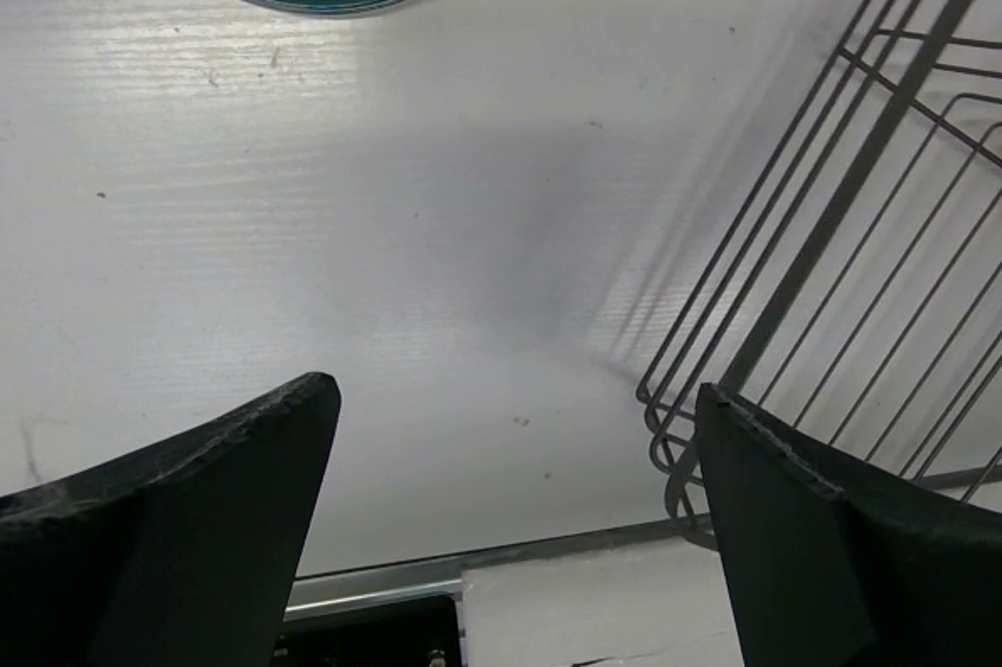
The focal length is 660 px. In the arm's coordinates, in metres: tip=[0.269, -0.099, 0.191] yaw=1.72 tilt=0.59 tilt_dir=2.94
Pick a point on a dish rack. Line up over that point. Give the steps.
Dish rack: pixel (884, 295)
Where the gripper would land: (443, 232)
Gap right in the image ≈ 0.251 m
Gap up in the image ≈ -0.045 m
Image right, in the arm's axes = (cos(yaw), sin(yaw)) = (cos(1.72), sin(1.72)) = (-0.149, 0.989)
Image up, in the arm's axes = (-sin(yaw), cos(yaw)) = (-0.989, -0.149)
Move = gap right · image right + gap up · image up = 0.251 · (-0.149, 0.989) + (-0.045) · (-0.989, -0.149) = (0.007, 0.255) m
Target = tip + move = (0.269, -0.099) + (0.007, 0.255) = (0.276, 0.156) m
Length of the move = √(0.007² + 0.255²) = 0.255 m
Already lined up (within 0.02 m)? 0.255 ≥ 0.02, so no
